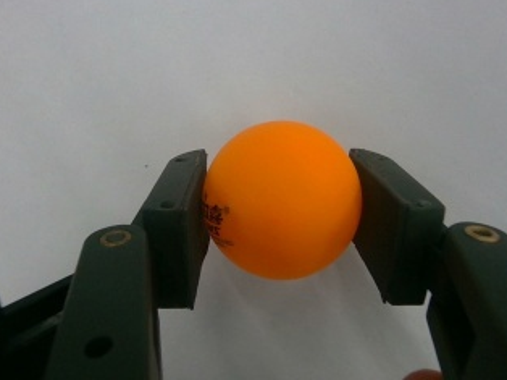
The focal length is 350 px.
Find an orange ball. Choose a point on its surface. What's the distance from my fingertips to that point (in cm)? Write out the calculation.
Where the fingertips would meet: pixel (280, 206), depth ≈ 11.2 cm
Orange ball: pixel (283, 202), depth ≈ 8.2 cm
Forward = object depth − fingertip depth = 8.2 − 11.2 = -3.0 cm
Right of the fingertips ≈ -0.2 cm
Down from the fingertips ≈ -0.3 cm
Distance = √(forward² + right² + down²) = √((-3.0)² + (-0.2)² + (-0.3)²) = 3.0 cm
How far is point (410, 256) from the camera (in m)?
0.076
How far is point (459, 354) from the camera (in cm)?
6.5
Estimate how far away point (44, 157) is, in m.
0.133
